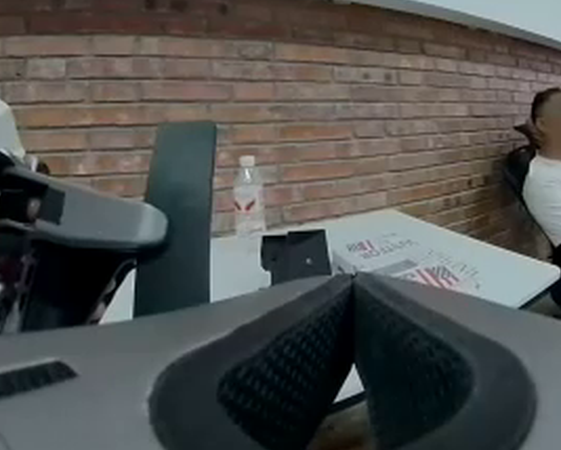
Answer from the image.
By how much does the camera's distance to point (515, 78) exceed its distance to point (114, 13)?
40.7 cm
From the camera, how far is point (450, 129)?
104.5 cm
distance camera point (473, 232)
120.9 cm
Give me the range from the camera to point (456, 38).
94.9 cm
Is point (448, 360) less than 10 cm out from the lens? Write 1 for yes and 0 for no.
1
